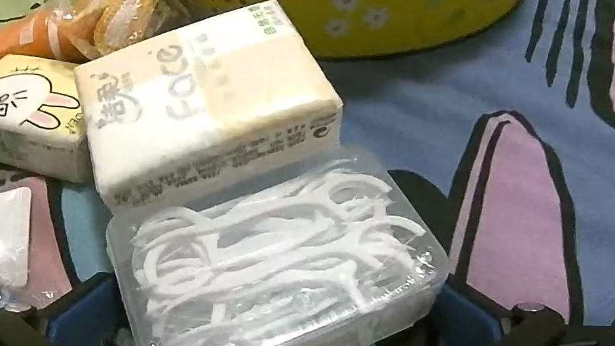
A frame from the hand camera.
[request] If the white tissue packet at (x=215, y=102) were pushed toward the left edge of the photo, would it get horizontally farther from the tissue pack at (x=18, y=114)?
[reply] No.
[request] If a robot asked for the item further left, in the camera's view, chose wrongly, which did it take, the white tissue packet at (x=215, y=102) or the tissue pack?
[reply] The white tissue packet.
